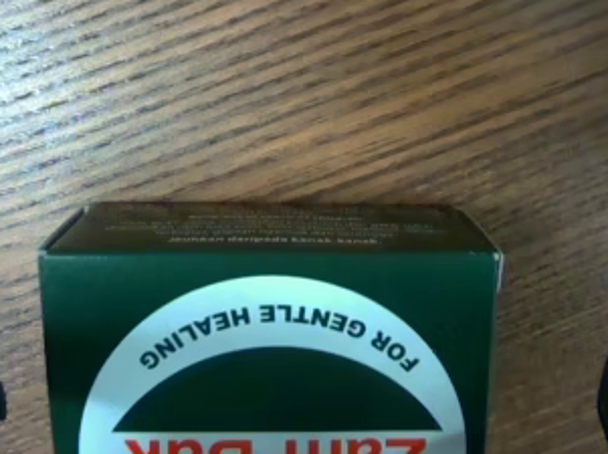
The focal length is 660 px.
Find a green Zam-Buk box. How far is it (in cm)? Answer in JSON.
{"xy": [269, 333], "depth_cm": 9.1}
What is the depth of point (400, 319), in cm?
9.1
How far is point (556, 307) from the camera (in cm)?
11.7
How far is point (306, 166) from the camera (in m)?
0.112
